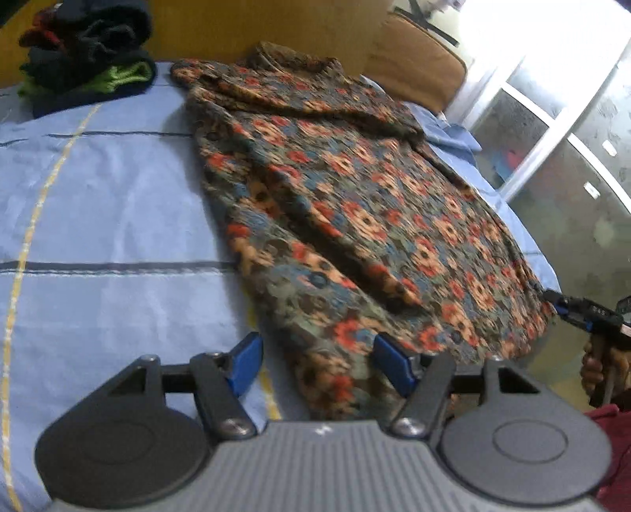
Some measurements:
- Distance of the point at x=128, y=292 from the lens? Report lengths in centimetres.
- ~13.4 centimetres
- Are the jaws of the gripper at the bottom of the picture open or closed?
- The gripper is open.
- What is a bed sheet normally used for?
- It is used to cover a mattress so that people can sleep on it.
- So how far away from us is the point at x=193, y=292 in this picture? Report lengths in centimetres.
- ~15.3 centimetres
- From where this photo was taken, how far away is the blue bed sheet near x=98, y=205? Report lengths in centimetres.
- ~15.5 centimetres
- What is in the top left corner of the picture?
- It is a stack of folded dark cloths with some green and red showing.
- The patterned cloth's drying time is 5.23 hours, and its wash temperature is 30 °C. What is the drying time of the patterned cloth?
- 5.23 hours
